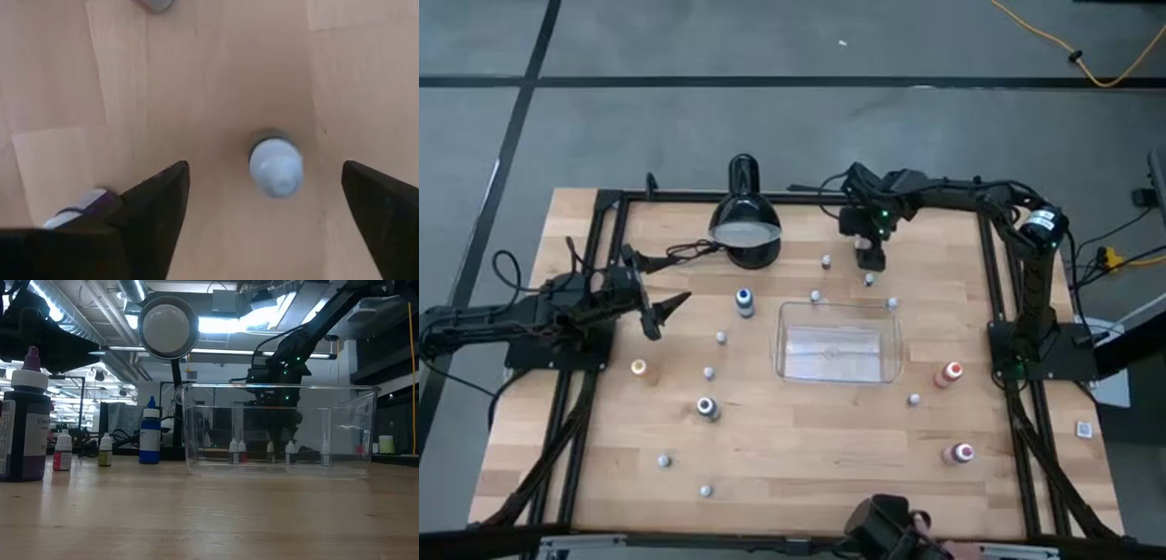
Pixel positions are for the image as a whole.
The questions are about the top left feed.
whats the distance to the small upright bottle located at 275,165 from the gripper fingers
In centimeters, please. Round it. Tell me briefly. Right now, the small upright bottle located at 275,165 is 3 centimeters from the gripper tips.
